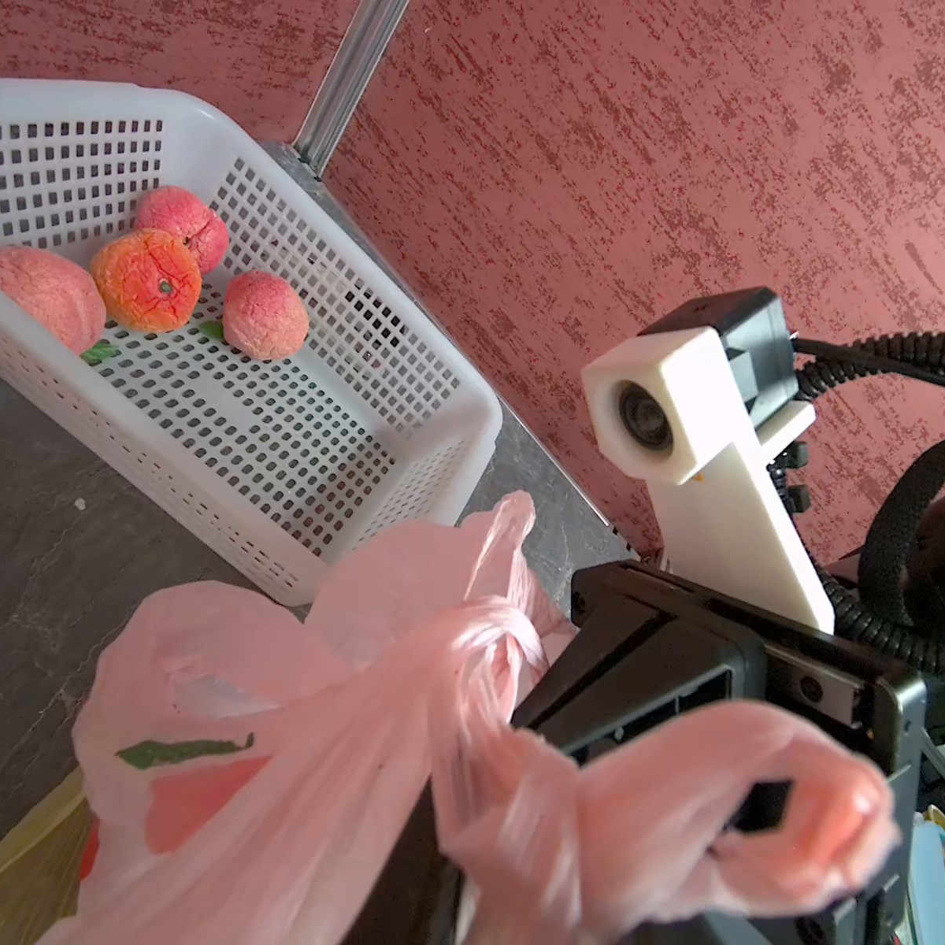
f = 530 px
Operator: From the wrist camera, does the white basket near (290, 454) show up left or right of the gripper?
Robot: From what I can see, left.
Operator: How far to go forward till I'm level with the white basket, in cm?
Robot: Estimated 32.8 cm.
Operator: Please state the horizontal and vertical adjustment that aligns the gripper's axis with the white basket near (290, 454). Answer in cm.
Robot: It's 19.4 cm to the left and 9.8 cm down in the gripper's frame.
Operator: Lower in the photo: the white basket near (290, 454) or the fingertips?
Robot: In the photo, the fingertips appear lower than the white basket near (290, 454).
